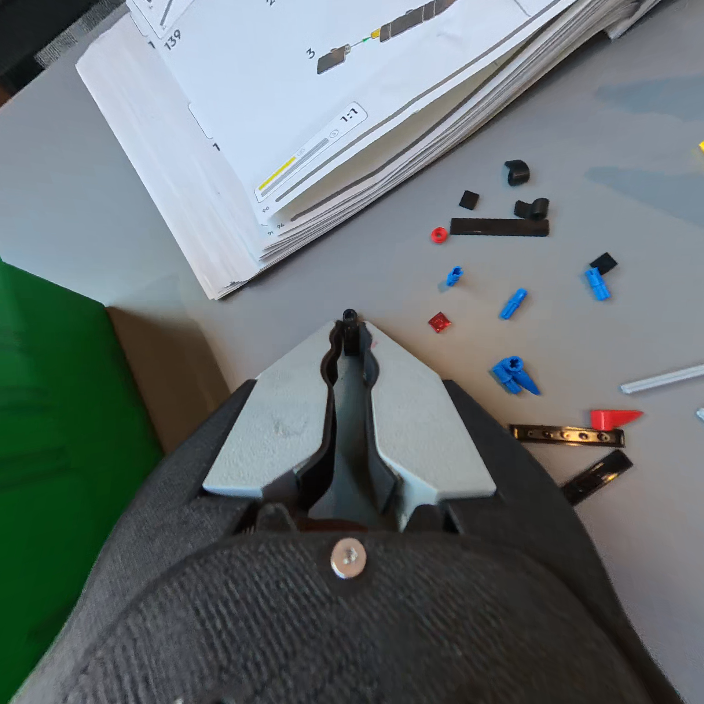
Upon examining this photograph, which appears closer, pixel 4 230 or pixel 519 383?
pixel 519 383

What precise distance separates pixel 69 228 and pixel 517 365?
0.869ft

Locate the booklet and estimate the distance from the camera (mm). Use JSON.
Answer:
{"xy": [266, 95], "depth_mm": 158}

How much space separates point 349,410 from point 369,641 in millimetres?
110

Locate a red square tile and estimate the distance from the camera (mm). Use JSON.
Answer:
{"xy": [439, 322], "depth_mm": 150}

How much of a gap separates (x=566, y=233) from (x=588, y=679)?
0.563 feet

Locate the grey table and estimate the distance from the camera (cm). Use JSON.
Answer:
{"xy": [304, 282], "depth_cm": 16.1}

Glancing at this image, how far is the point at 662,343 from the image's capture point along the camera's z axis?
0.459ft

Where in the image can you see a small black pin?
[349, 318]

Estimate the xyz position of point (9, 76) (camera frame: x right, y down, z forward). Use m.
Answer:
(-0.231, -0.186, 0.199)

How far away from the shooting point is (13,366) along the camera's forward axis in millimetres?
103

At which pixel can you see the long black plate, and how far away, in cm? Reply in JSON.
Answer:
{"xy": [499, 227], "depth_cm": 15.1}

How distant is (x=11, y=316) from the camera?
4.42 inches

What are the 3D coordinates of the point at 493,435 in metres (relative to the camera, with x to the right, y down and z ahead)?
(0.037, 0.022, 0.077)

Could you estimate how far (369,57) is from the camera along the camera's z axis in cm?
14.2

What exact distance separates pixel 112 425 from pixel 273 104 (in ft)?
0.586

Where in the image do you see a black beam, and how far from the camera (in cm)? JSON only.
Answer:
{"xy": [567, 435], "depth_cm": 13.6}

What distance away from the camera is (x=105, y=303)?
17.0 centimetres

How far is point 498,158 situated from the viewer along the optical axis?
0.159 meters

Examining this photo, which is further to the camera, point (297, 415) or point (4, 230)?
point (4, 230)

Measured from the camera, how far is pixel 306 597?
0.045 meters

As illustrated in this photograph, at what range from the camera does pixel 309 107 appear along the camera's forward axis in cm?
15.0

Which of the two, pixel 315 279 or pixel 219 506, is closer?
pixel 219 506
